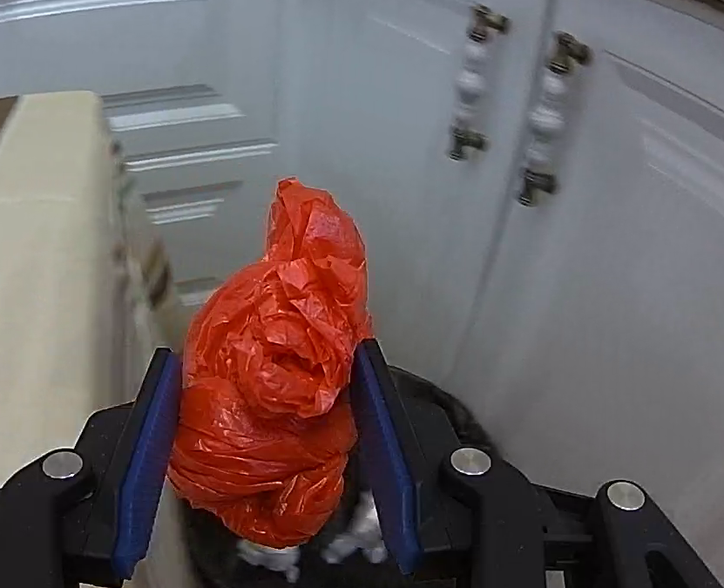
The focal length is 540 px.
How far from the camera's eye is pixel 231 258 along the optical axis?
0.811 meters

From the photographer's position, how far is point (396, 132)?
50.6 centimetres

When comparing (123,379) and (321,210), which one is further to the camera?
(123,379)

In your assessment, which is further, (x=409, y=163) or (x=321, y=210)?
(x=409, y=163)

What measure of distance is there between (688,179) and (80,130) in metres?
0.408

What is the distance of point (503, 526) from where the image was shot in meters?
0.070

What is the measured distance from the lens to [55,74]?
20.05 inches

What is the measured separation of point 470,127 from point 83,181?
0.894 feet

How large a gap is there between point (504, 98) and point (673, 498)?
11.91 inches

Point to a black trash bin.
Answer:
(423, 586)

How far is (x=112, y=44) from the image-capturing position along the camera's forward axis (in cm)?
52.3

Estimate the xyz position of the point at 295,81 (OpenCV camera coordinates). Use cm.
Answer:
(-8.2, -28.0, 66.5)

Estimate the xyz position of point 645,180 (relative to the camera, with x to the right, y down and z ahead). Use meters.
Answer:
(0.171, -0.060, 0.281)

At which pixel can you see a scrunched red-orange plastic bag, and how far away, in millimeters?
(275, 368), 106 millimeters

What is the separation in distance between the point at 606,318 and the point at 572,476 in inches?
5.30

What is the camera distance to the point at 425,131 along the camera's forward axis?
0.462 meters

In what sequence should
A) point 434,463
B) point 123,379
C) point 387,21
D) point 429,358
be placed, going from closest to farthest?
point 434,463 → point 123,379 → point 387,21 → point 429,358

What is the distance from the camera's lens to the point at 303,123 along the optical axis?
27.64 inches

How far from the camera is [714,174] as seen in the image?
23.7 centimetres
